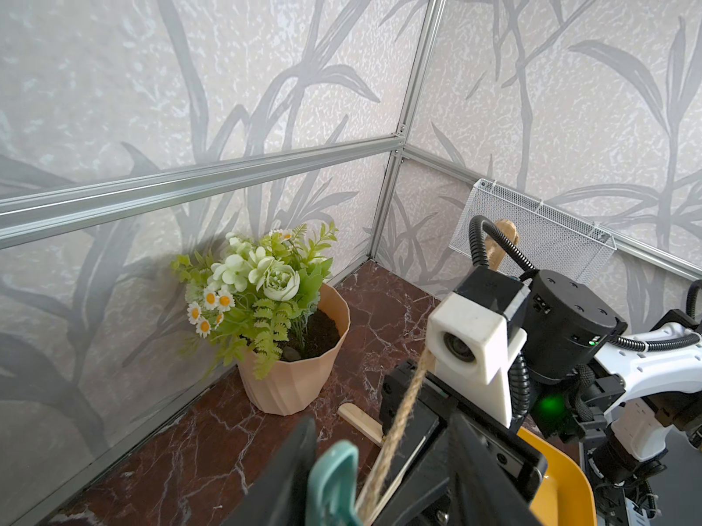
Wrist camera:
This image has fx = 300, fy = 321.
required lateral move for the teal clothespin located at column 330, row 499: Left.
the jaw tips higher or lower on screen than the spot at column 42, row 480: Higher.
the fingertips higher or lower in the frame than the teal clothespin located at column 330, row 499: Higher.
